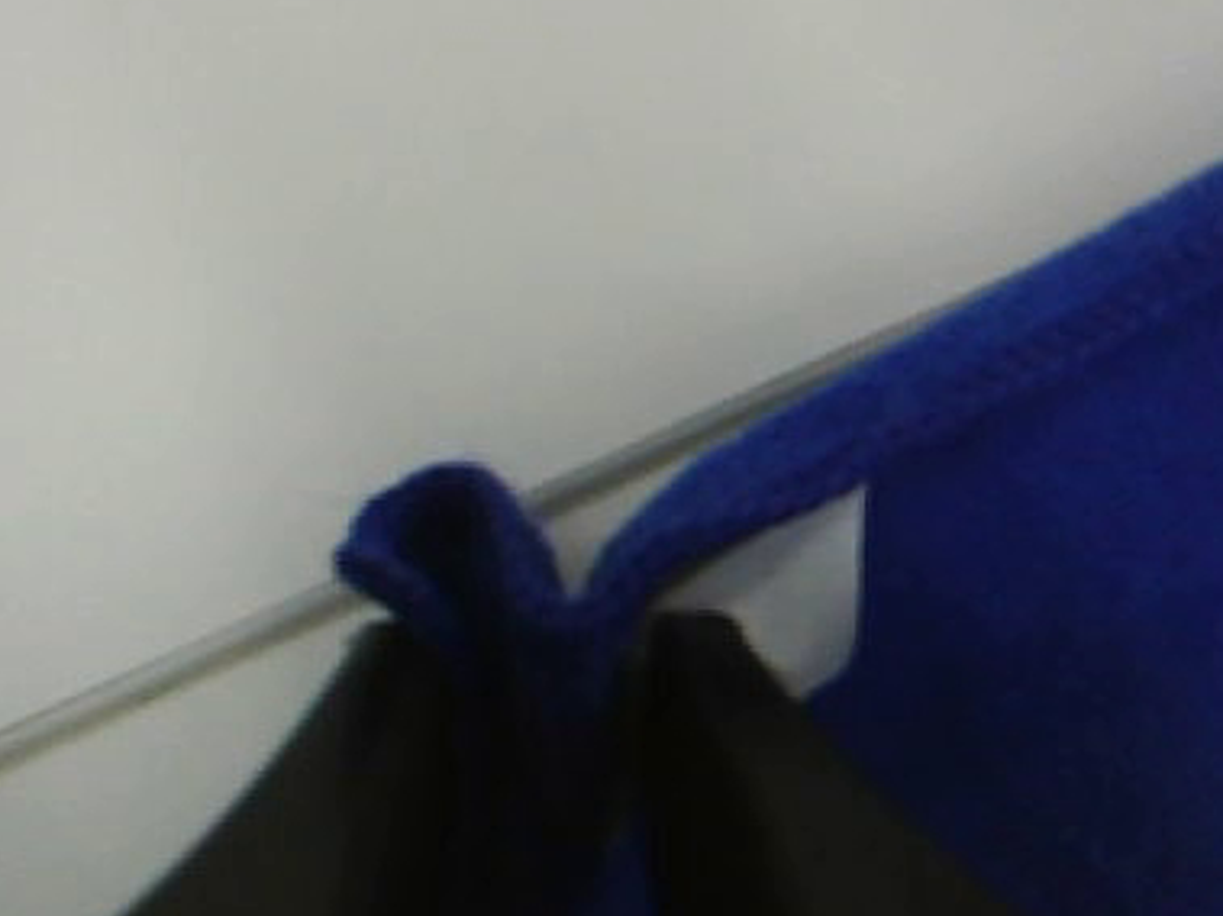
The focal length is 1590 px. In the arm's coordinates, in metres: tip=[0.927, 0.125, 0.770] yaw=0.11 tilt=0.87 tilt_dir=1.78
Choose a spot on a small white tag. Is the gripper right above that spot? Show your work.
Small white tag: pixel (801, 598)
Spot straight below the gripper: (577, 844)
Offset right in the image ≈ 0.022 m
Offset up in the image ≈ 0.018 m
Image right, in the arm's axes = (cos(yaw), sin(yaw)) = (cos(0.11), sin(0.11)) = (0.994, 0.110)
Image up, in the arm's axes = (-sin(yaw), cos(yaw)) = (-0.110, 0.994)
Move = offset right × image right + offset up × image up = 0.022 × (0.994, 0.110) + 0.018 × (-0.110, 0.994) = (0.020, 0.020) m
Goal = tip + move = (0.927, 0.125) + (0.020, 0.020) = (0.947, 0.145) m
Length of the move = √(0.020² + 0.020²) = 0.028 m
Lined up (within 0.02 m)? 0.028 ≥ 0.02, so no
